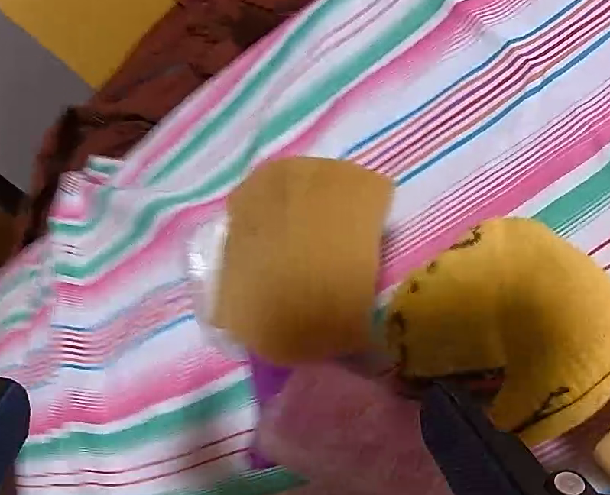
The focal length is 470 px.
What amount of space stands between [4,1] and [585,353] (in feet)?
3.111

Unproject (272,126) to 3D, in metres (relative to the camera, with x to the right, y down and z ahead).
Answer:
(-0.017, -0.068, 0.258)

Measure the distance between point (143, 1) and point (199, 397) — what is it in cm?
71.8

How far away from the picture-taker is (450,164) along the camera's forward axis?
0.190 m

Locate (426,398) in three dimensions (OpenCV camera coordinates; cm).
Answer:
(3.2, 3.8, 11.2)

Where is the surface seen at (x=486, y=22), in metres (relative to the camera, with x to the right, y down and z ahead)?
(0.092, -0.107, 0.198)

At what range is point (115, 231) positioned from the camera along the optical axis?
0.308 m

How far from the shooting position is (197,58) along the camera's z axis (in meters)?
0.560

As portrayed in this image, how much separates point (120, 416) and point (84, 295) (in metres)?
0.103

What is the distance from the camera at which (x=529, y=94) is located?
0.583 feet

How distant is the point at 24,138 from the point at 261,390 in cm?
97.1

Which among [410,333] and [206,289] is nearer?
[410,333]

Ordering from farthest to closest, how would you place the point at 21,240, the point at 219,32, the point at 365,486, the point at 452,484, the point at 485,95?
the point at 21,240, the point at 219,32, the point at 485,95, the point at 365,486, the point at 452,484

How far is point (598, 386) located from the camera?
10.3 cm

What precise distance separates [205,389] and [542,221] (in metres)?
0.168

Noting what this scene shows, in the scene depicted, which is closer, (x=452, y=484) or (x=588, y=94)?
(x=452, y=484)

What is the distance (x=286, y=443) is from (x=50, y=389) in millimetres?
244

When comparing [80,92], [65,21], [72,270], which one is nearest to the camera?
[72,270]

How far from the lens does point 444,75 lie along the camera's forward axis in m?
0.205

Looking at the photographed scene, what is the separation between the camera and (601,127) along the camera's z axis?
0.155m

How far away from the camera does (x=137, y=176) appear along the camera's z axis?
12.36 inches

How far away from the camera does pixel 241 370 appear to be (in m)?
0.211

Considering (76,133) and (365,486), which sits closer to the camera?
(365,486)
